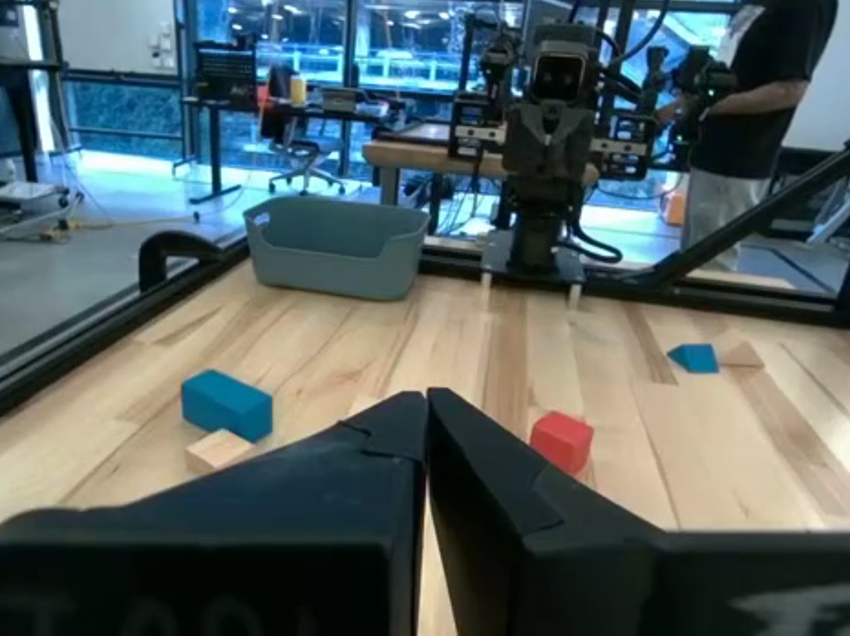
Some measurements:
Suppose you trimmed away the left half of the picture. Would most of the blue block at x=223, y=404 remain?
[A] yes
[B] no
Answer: B
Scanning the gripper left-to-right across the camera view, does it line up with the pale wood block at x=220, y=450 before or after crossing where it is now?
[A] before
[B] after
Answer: A
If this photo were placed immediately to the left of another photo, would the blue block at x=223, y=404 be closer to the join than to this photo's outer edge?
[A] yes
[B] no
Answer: B
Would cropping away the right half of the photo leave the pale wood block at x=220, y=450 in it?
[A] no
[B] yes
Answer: B
